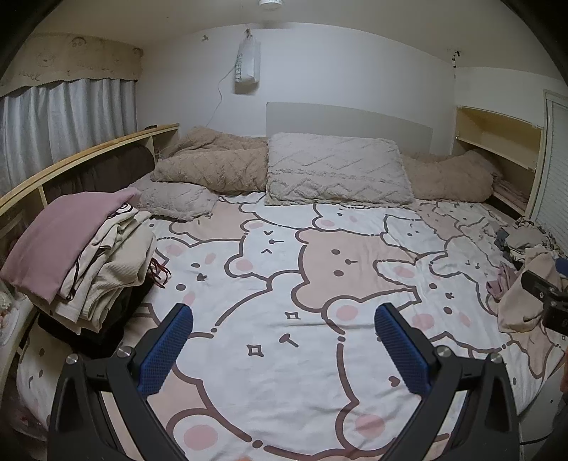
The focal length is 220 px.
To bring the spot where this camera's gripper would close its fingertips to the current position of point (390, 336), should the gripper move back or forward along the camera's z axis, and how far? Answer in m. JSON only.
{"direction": "back", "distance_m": 0.040}

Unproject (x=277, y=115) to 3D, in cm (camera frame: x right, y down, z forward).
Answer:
(-2.5, -73.6, 111.1)

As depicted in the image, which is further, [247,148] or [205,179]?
[247,148]

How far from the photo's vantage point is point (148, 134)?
2.702ft

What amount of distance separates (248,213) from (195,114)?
857 millimetres

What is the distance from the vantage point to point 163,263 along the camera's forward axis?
0.51 meters

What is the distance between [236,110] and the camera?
3.569 ft

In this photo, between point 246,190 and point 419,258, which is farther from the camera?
point 246,190

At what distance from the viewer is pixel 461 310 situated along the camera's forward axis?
1.172 feet

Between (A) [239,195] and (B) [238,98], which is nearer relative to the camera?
(A) [239,195]

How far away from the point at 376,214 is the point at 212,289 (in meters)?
0.62

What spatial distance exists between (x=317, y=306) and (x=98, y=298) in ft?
1.28

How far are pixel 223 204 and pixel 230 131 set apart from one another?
2.038 feet

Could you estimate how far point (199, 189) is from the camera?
30.66 inches

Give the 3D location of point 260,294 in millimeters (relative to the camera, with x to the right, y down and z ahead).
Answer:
(-45, 109, 440)

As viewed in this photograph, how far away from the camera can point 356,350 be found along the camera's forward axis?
321 millimetres

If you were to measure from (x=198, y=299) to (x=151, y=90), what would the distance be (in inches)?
53.80

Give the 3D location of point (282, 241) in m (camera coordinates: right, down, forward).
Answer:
(0.000, -0.001, 0.610)

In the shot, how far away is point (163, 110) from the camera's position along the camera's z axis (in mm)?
1039

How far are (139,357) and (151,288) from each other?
44.2 cm

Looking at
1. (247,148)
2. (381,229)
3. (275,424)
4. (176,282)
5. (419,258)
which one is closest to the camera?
(275,424)

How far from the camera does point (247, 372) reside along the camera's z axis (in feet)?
0.95

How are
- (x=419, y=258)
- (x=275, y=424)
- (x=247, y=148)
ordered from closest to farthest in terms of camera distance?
(x=275, y=424)
(x=419, y=258)
(x=247, y=148)

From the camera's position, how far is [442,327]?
0.33 m

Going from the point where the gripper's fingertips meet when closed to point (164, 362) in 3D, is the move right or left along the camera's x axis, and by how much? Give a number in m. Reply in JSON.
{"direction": "left", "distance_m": 0.051}

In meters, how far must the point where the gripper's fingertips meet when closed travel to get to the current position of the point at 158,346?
0.08

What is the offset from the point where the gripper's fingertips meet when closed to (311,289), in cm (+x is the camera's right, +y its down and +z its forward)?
(6.4, 6.6, 32.4)
